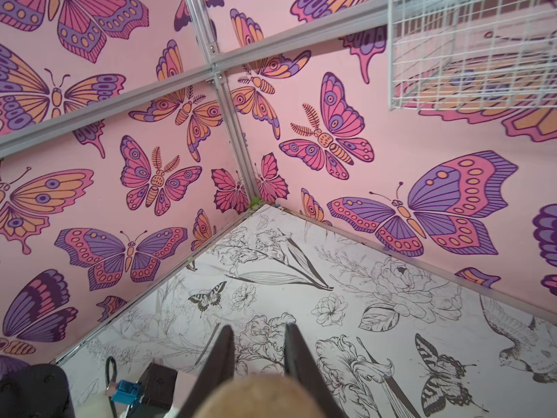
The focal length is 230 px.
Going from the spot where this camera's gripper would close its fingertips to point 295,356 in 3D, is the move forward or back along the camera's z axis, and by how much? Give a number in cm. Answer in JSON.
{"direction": "back", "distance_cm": 1.8}

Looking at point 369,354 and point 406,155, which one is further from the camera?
point 406,155

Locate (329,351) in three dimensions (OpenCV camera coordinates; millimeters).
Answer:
(79, 211, 385)

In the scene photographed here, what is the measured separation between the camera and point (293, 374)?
7.5 cm

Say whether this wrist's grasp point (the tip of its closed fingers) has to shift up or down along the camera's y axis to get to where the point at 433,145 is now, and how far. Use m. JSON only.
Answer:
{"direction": "up", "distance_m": 0.141}

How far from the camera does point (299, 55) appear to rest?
1.484 ft

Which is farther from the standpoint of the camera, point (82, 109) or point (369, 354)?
point (82, 109)

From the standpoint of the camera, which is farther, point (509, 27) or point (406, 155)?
point (406, 155)

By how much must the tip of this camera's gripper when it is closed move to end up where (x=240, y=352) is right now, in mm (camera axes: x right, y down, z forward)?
(-60, 183, 312)

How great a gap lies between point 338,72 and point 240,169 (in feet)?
1.41

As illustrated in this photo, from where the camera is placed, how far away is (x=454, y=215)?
0.41m

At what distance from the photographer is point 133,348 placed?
454 mm

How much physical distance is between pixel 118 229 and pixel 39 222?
0.15 metres

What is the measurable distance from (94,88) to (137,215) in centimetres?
27.9

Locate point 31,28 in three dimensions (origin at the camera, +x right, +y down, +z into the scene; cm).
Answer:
(-44.2, -30.0, 37.7)

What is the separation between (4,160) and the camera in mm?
390

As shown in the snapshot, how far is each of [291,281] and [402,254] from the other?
24.2 centimetres

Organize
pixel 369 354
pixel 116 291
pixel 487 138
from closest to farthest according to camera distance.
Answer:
pixel 487 138, pixel 369 354, pixel 116 291

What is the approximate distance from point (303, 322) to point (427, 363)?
182 mm

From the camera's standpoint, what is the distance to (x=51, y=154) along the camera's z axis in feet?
1.42

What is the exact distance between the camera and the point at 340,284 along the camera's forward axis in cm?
47.6

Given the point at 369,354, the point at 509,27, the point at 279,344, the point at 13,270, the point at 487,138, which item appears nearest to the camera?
the point at 509,27

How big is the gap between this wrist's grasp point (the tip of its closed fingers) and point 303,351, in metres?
0.02

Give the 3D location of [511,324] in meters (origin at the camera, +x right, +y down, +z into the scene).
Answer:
(0.332, 0.155, 0.371)

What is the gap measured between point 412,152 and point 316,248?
0.27 metres

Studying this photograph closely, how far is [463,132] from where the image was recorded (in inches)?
13.75

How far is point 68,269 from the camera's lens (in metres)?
0.50
